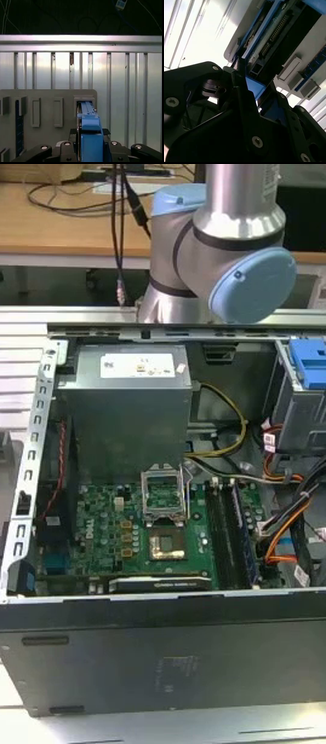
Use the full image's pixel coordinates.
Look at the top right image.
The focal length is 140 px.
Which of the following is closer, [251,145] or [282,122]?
[251,145]

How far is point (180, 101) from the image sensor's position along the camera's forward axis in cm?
6.8

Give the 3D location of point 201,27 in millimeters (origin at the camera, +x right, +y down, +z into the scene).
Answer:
(-79, -97, 256)

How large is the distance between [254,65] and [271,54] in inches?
0.64

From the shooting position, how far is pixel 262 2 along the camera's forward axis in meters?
0.229

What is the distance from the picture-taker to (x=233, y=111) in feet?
0.276

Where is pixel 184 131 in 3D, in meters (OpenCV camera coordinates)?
(-0.028, 0.024, 0.066)

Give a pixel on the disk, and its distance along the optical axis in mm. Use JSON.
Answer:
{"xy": [286, 38], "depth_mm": 109}

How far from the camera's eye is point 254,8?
0.779 feet

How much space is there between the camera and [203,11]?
0.796 ft

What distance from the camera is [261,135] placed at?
0.068 m

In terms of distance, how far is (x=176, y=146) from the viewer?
0.055m

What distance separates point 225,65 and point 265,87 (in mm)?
184

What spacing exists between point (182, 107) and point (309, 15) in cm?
10.1

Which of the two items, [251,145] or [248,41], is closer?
[251,145]

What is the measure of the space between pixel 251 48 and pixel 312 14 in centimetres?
6.3

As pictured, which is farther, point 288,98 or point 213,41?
point 288,98

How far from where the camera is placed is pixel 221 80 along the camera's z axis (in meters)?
0.108
